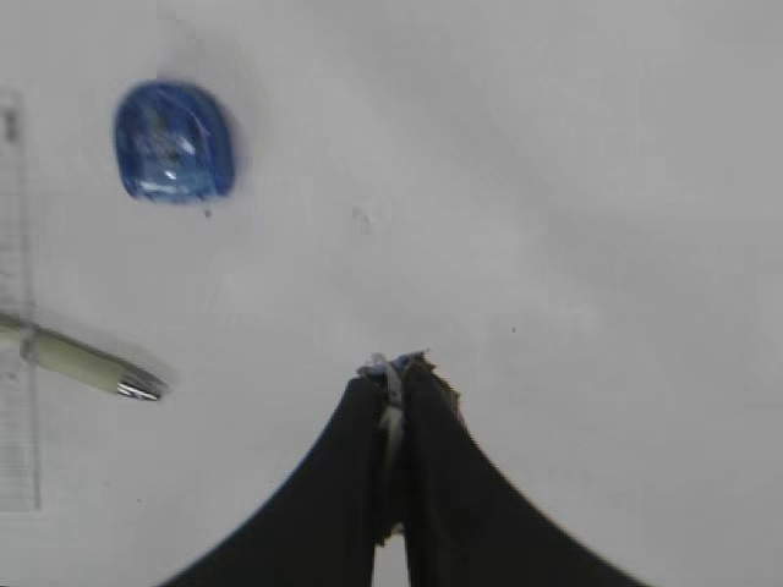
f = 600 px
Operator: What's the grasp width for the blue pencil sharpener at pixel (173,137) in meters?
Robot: Around 0.037m, I'd say.
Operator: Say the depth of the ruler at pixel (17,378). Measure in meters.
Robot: 0.252m, roughly.
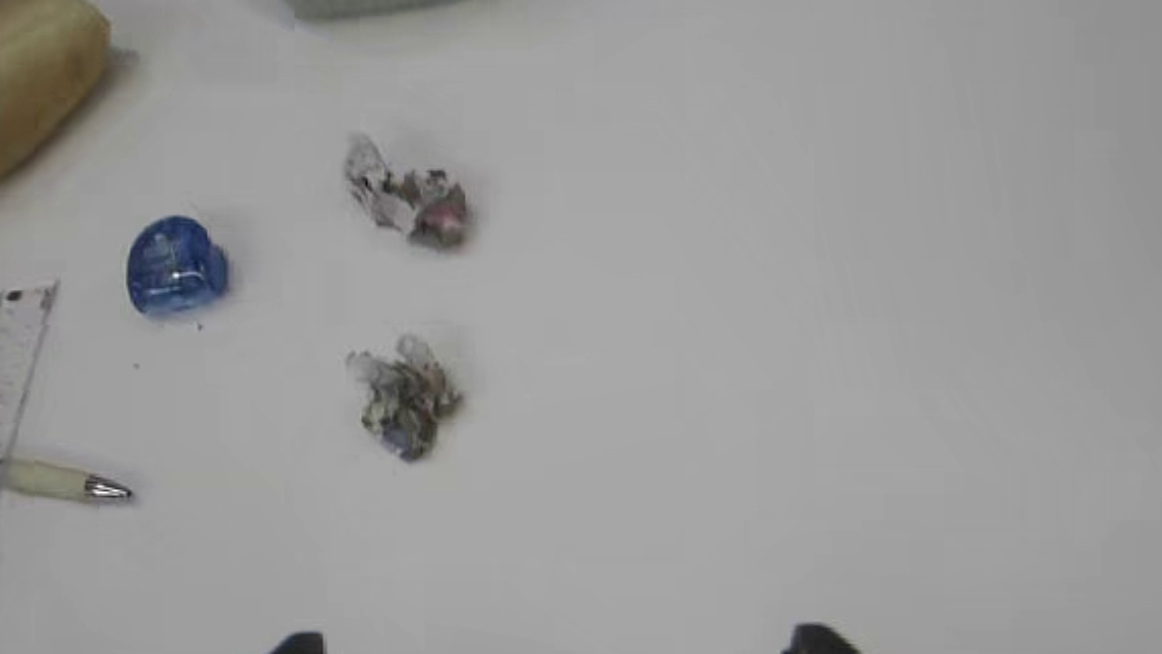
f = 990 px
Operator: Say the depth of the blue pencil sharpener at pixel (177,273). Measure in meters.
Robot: 0.406m, roughly.
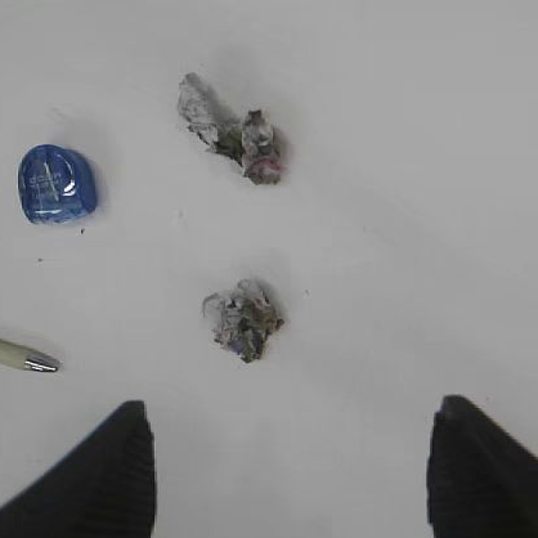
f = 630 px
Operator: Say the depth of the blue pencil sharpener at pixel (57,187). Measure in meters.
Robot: 0.333m, roughly.
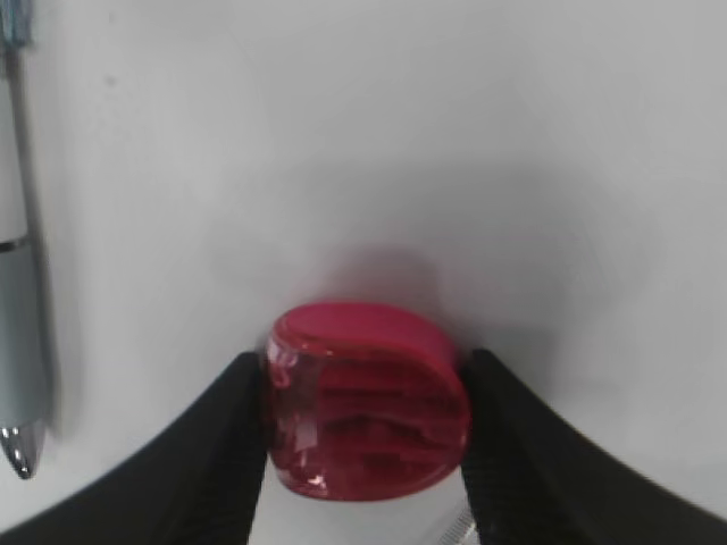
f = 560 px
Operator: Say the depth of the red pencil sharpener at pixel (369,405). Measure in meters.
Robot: 0.102m, roughly.
